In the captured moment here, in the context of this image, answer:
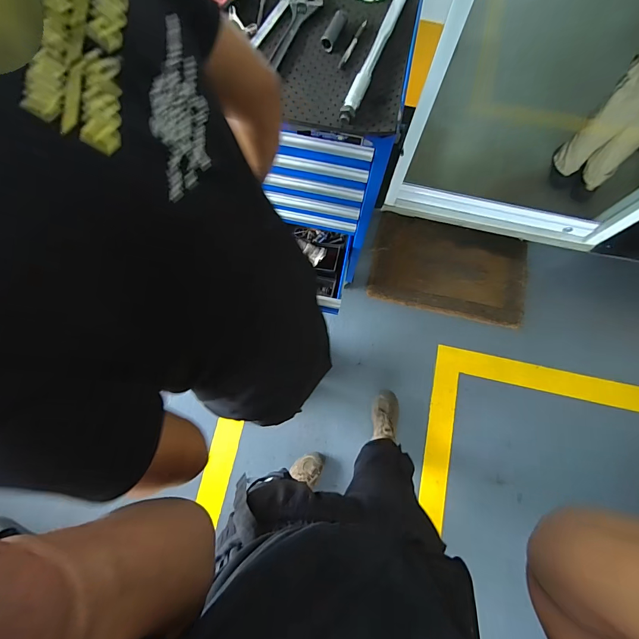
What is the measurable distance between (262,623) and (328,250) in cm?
96.4

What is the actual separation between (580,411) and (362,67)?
4.500 ft

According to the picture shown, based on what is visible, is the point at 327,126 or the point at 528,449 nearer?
the point at 327,126

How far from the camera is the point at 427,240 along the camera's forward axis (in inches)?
67.94

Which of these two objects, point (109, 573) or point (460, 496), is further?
point (460, 496)

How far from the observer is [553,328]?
1828 mm

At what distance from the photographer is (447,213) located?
1629mm

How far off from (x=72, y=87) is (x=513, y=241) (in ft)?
5.518

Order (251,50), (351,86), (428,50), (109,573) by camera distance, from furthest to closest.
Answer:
(428,50)
(351,86)
(251,50)
(109,573)

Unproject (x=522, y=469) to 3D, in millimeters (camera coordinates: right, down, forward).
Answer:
(811, 597, 1369)

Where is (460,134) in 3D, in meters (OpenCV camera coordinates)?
(0.789, -1.035, 1.916)

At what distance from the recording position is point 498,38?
64.47 inches

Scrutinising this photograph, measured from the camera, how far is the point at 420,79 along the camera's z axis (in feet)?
3.276

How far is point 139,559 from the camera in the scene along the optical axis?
0.438 feet

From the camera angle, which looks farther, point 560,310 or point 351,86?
point 560,310

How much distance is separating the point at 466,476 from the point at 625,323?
1.004 metres

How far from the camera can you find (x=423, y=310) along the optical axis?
5.082ft

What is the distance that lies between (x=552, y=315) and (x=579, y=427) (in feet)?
2.455

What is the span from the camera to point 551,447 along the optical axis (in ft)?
4.283

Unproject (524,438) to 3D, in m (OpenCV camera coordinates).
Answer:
(0.831, 0.483, 1.390)

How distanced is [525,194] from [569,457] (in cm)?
132.4

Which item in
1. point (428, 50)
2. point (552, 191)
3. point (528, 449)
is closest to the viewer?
point (428, 50)

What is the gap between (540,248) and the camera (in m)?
1.731
